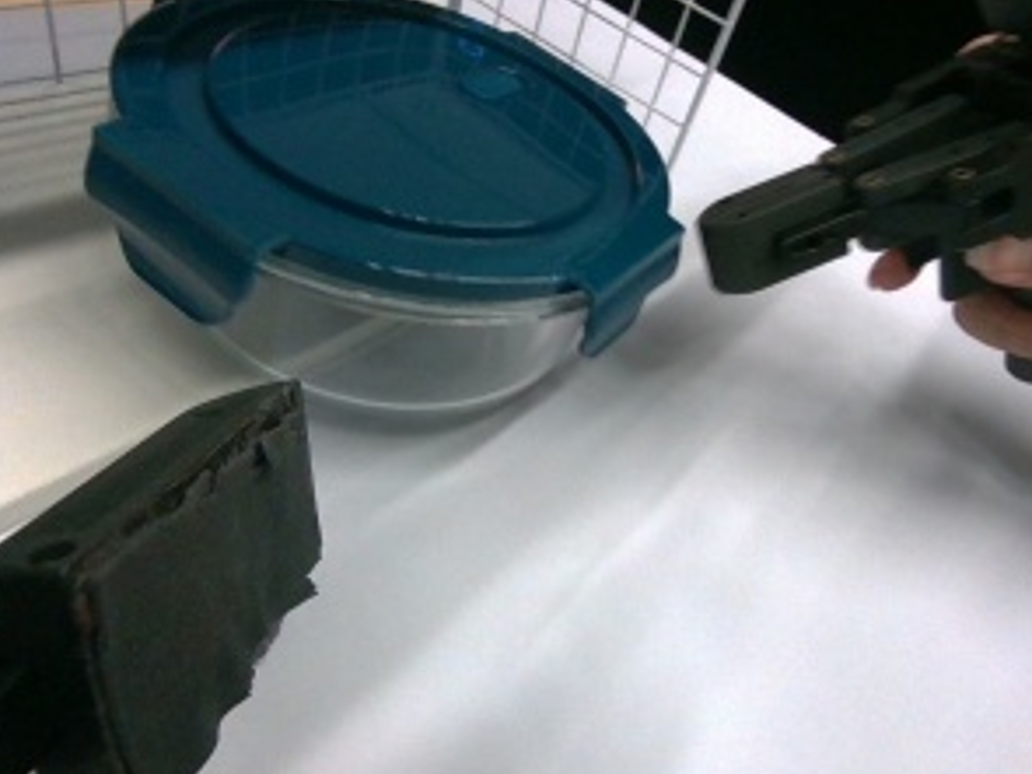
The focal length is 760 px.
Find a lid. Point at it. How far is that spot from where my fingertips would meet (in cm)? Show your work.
Where the fingertips would meet: pixel (673, 439), depth ≈ 11.4 cm
Lid: pixel (355, 134), depth ≈ 20.0 cm
Ahead = object depth − fingertip depth = 20.0 − 11.4 = 8.6 cm
Right of the fingertips ≈ -7.7 cm
Down from the fingertips ≈ -7.5 cm
Total distance = √(ahead² + right² + down²) = √(8.6² + (-7.7)² + (-7.5)²) = 13.8 cm
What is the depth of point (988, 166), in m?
0.19
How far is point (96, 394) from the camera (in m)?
0.20
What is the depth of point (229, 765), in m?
0.16
